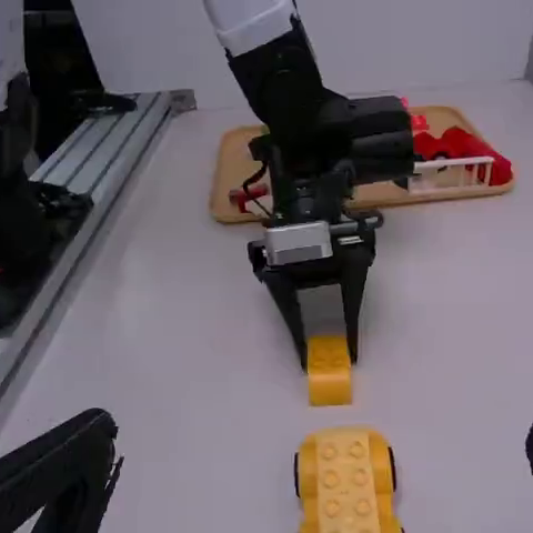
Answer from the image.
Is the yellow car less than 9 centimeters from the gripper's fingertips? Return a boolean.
false

